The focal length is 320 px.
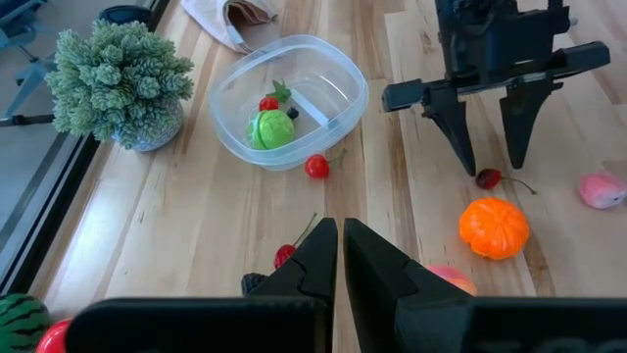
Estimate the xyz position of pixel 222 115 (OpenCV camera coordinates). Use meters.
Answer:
(-0.127, -0.088, 0.432)

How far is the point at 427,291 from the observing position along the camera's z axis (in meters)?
0.060

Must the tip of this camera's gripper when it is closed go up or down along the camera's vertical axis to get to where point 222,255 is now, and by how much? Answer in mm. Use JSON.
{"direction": "down", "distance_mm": 58}

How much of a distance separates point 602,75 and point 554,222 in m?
0.206

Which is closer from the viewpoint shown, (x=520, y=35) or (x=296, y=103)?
(x=520, y=35)

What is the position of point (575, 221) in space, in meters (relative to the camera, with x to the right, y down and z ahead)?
(0.232, 0.037, 0.281)

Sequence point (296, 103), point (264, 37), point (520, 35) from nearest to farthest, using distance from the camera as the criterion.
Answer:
point (520, 35) → point (296, 103) → point (264, 37)

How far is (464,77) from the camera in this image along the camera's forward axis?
0.279 meters

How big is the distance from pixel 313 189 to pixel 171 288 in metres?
0.175

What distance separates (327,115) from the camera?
0.398m

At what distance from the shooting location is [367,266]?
2.95 inches

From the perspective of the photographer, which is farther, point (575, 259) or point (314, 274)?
point (575, 259)

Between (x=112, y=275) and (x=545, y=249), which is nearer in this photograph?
(x=545, y=249)

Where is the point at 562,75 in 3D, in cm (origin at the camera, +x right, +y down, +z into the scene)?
(22.0, -9.2, 28.0)

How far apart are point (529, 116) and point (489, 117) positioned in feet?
0.274

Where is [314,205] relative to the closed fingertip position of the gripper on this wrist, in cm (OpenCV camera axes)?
(-1.1, 0.8, 22.5)

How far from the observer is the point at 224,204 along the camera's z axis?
355 millimetres

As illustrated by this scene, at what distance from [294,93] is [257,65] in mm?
97

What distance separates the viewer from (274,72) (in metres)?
0.461

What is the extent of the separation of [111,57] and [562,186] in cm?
46.1

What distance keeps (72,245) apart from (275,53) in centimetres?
35.9

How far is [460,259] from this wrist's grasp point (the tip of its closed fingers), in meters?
0.215

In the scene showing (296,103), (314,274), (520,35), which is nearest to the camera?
(314,274)

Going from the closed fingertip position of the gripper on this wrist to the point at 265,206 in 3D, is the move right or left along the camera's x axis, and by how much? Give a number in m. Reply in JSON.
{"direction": "left", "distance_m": 0.064}

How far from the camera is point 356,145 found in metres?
0.365

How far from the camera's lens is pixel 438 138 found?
13.80 inches

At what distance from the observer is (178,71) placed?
357mm
